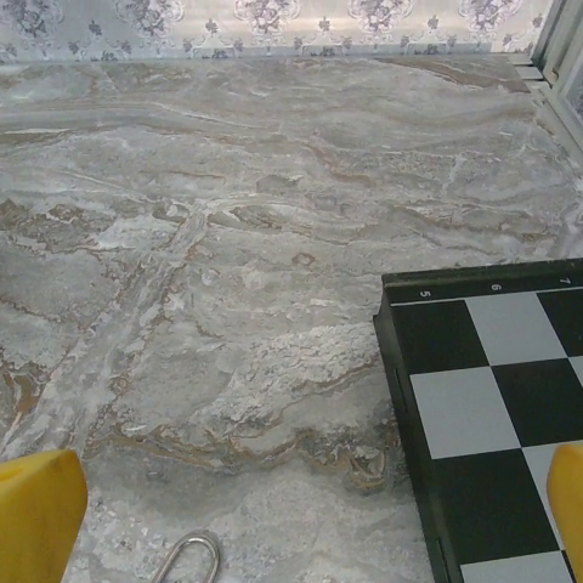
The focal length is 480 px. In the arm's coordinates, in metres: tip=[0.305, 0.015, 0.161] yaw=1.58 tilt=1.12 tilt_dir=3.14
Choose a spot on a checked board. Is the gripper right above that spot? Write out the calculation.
Checked board: at (514, 361)
Going straight down, the gripper lands at: (314, 582)
Offset right in the picture ~ 0.097 m
Offset up in the picture ~ 0.084 m
Picture right, in the arm's axes = (cos(yaw), sin(yaw)) = (cos(1.58), sin(1.58)) = (-0.009, 1.000)
Picture up, in the arm's axes = (-sin(yaw), cos(yaw)) = (-1.000, -0.009)
Move = offset right * picture right + offset up * picture up = 0.097 * (-0.009, 1.000) + 0.084 * (-1.000, -0.009) = (-0.085, 0.096) m
New position = tip + move = (0.305, 0.015) + (-0.085, 0.096) = (0.220, 0.111) m
Distance to move = sqrt((-0.085)**2 + 0.096**2) = 0.128 m
Lined up (within 0.02 m)? 0.128 >= 0.02, so no
